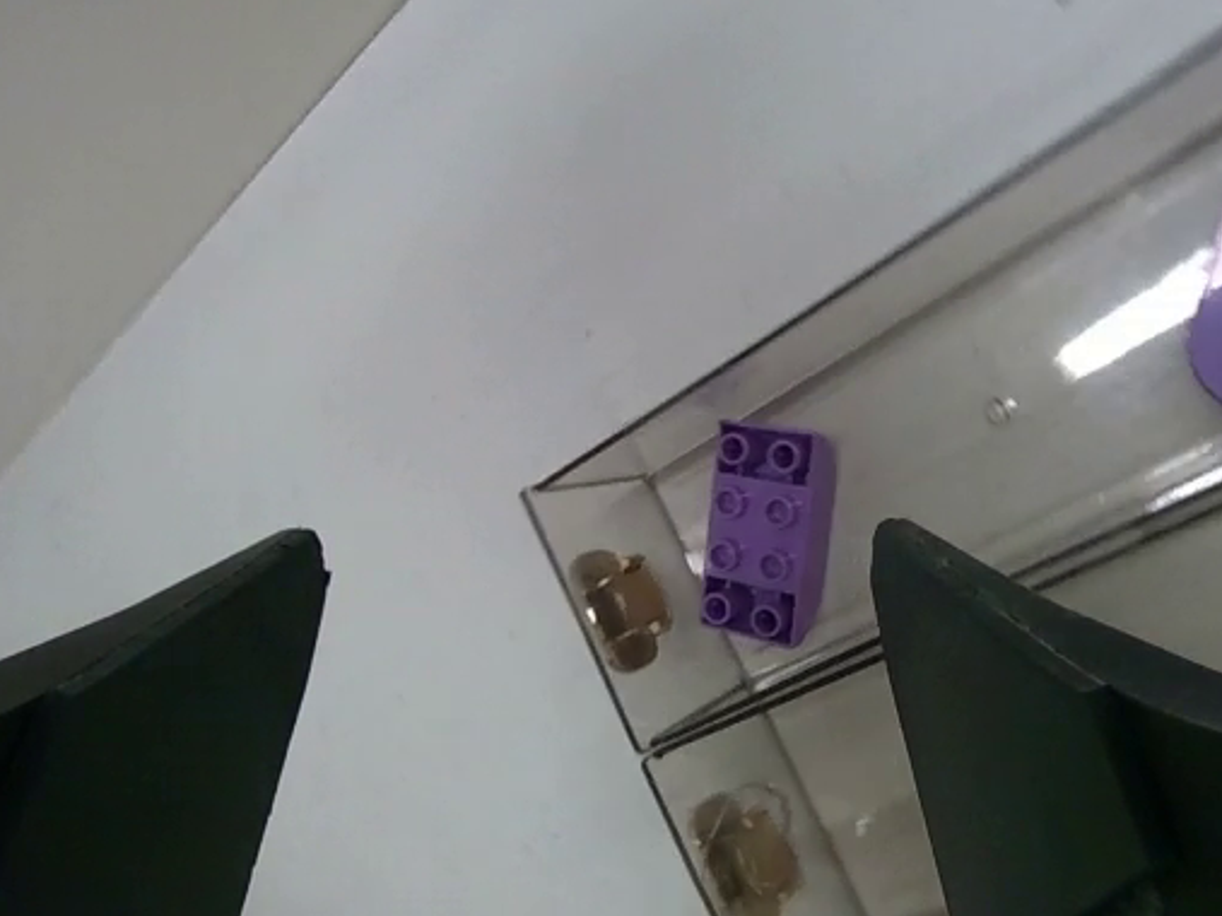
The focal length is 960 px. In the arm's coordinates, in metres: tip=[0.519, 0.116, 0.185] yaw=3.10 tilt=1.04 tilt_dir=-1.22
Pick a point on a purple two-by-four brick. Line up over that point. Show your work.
Purple two-by-four brick: at (772, 497)
Going straight down, the gripper lands at: (906, 504)
Gap right in the image ≈ -0.031 m
Gap up in the image ≈ 0.003 m
Image right, in the arm's axes = (cos(yaw), sin(yaw)) = (cos(3.10), sin(3.10)) = (-0.999, 0.042)
Image up, in the arm's axes = (-sin(yaw), cos(yaw)) = (-0.042, -0.999)
Move = gap right × image right + gap up × image up = -0.031 × (-0.999, 0.042) + 0.003 × (-0.042, -0.999) = (0.031, -0.004) m
New position = tip + move = (0.519, 0.116) + (0.031, -0.004) = (0.550, 0.112) m
Length of the move = √(0.031² + (-0.004)²) = 0.031 m
Lined up already (within 0.02 m)? 0.031 ≥ 0.02, so no
